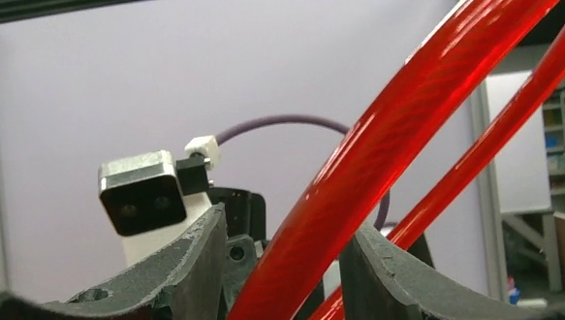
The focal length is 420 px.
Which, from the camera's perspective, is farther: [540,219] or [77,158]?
[540,219]

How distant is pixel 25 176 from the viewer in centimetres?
90.3

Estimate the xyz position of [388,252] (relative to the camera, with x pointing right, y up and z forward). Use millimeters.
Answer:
(26, -23, 104)

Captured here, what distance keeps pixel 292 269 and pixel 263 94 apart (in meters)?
0.77

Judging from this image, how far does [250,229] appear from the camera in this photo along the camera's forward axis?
0.33 m

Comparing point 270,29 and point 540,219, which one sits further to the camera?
point 540,219

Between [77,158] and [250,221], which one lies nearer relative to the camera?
[250,221]

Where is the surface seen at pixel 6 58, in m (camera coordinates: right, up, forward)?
(-0.601, 0.220, 0.914)

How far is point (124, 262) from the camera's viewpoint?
876 millimetres

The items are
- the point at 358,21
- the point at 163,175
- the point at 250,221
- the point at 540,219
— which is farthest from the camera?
the point at 540,219

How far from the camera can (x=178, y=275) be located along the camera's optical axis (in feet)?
0.28

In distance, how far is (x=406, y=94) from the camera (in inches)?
3.29

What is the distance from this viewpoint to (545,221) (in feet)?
11.92

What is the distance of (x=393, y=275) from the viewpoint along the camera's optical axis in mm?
89

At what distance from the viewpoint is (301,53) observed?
0.83 metres

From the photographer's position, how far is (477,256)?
2.585 feet

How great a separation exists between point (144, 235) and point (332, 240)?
6.99 inches

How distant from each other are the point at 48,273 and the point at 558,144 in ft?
20.23

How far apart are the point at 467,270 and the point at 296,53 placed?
53.5cm

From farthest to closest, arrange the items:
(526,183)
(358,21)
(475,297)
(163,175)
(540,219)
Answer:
(540,219)
(526,183)
(358,21)
(163,175)
(475,297)

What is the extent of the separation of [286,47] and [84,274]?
2.084ft

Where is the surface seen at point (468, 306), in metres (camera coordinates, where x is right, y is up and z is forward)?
(0.032, -0.025, 0.072)

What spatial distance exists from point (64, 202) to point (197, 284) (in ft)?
3.01
